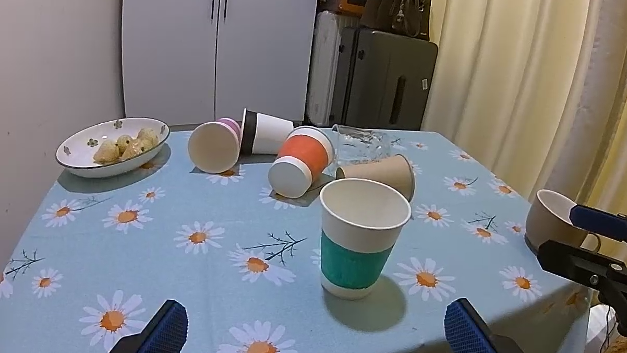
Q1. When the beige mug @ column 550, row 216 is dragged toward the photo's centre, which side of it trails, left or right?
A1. Right

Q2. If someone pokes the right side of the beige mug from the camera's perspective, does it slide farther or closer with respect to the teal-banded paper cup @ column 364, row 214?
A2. Closer

